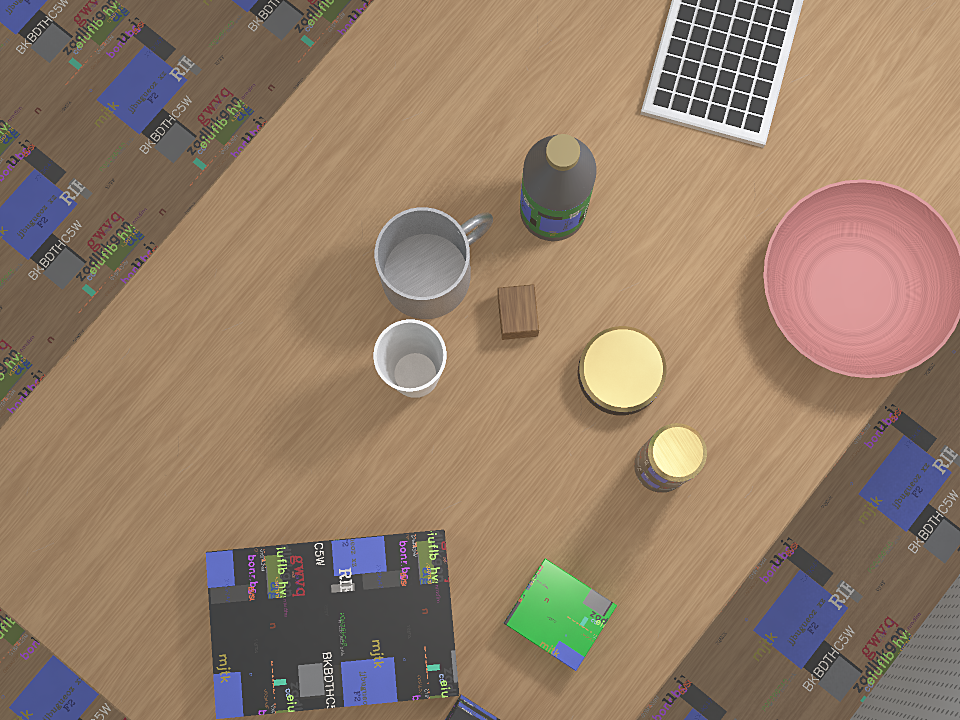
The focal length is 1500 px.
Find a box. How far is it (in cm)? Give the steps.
Position in the image: (560, 614)
Opposite edges: (524, 591), (596, 638)
Size in the image = √((596 - 524)² + (638 - 591)²) = 86 px
Actual size ≈ 8.1 cm
Distance from the camera = focal length · actual size / size in the image = 1500 · 8.1 / 86 = 141.3 cm
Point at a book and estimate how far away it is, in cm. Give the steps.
Position in the image: (331, 624)
Opposite edges: (211, 635), (451, 612)
Size in the image = √((451 - 211)² + (635 - 612)²) = 241 px
Actual size ≈ 22.9 cm
Distance from the camera = focal length · actual size / size in the image = 1500 · 22.9 / 241 = 142.5 cm
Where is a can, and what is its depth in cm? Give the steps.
Position in the image: (621, 370)
Opposite edges: (622, 326), (622, 415)
Size in the image = 415 - 326 = 89 px
Actual size ≈ 8.7 cm
Distance from the camera = focal length · actual size / size in the image = 1500 · 8.7 / 89 = 146.6 cm
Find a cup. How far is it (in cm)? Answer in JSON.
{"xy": [410, 357], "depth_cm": 149.6}
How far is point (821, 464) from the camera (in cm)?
148.2
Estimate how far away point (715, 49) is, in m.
1.535
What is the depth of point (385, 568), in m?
1.437
